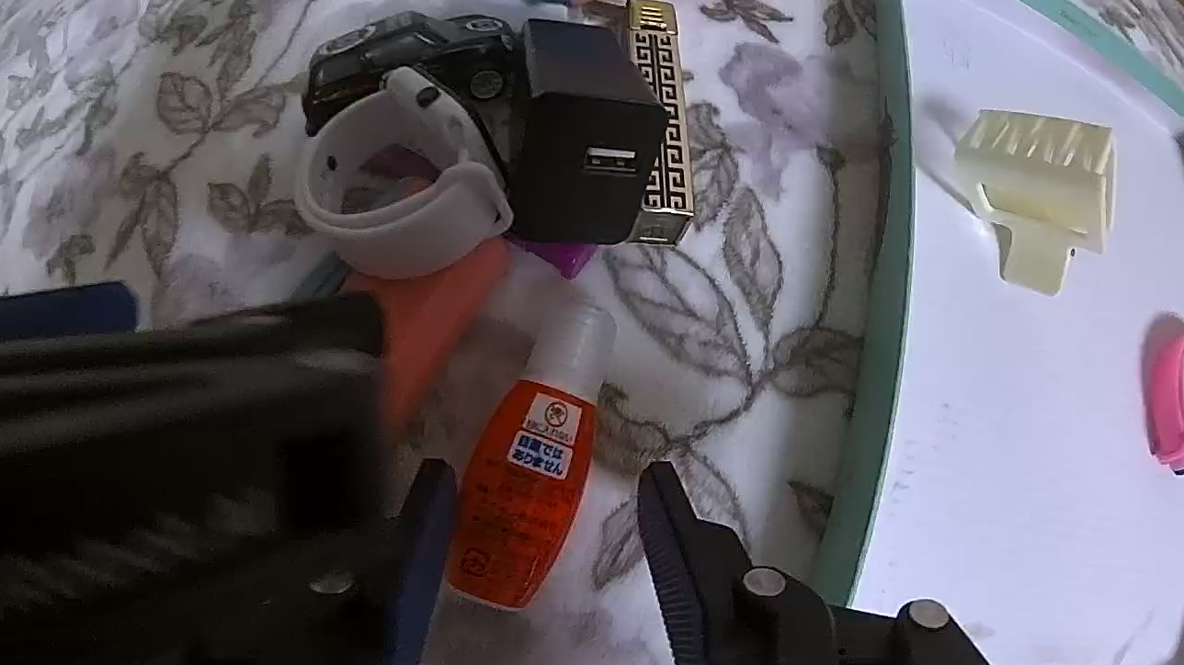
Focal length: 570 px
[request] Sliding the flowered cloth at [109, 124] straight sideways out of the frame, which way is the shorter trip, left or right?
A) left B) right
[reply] A
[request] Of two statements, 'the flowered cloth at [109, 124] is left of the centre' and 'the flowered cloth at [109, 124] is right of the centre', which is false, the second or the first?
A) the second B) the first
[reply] A
